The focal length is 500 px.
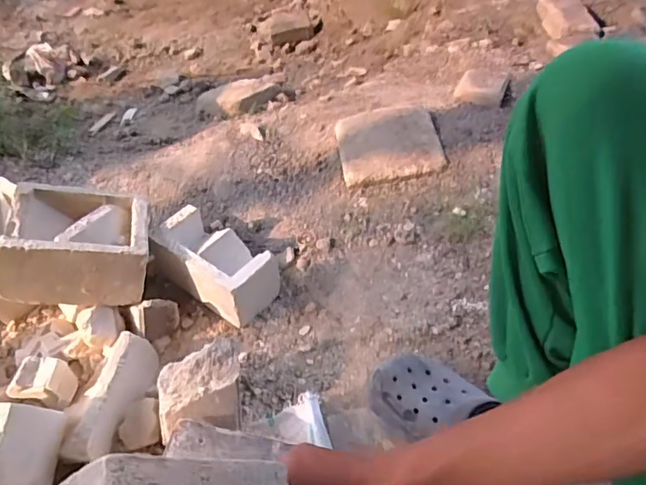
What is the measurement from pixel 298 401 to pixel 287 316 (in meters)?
0.159

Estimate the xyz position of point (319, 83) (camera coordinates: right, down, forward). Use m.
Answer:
(-0.010, -0.508, 1.605)

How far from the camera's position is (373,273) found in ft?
2.787

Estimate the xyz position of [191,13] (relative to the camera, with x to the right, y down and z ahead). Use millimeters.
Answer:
(-572, -997, 2180)

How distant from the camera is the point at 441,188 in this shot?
942mm

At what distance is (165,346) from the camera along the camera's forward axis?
79.4cm

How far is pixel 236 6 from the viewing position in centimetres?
207.5

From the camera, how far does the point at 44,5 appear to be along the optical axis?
6.828 ft

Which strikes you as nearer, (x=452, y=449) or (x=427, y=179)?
(x=452, y=449)

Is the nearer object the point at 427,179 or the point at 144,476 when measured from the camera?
the point at 144,476

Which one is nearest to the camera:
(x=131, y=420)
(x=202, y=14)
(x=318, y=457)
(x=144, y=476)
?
(x=144, y=476)

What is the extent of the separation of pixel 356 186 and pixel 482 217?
0.241 m

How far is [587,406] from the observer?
342 mm

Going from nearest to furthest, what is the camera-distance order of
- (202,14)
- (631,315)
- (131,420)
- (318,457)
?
(631,315), (318,457), (131,420), (202,14)

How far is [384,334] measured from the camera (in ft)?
2.531

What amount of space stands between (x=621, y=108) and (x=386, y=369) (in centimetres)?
41.7

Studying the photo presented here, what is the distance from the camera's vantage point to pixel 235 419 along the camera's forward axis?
658mm

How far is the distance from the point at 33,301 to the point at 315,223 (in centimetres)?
47.3

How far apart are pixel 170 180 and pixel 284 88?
67.2cm

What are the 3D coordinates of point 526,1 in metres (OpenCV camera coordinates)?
(0.593, -0.703, 1.457)

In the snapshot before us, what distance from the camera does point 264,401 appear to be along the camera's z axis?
2.356 feet

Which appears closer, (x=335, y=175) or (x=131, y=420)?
(x=131, y=420)

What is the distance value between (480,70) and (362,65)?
1.604 ft
